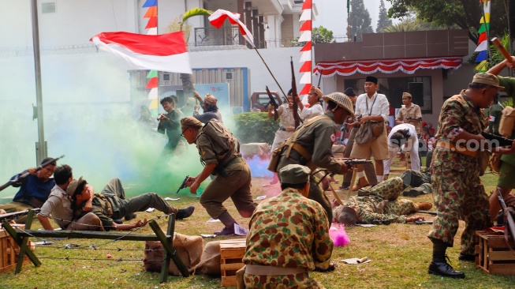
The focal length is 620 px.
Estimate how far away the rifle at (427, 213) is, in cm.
863.3
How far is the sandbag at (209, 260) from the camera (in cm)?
574.6
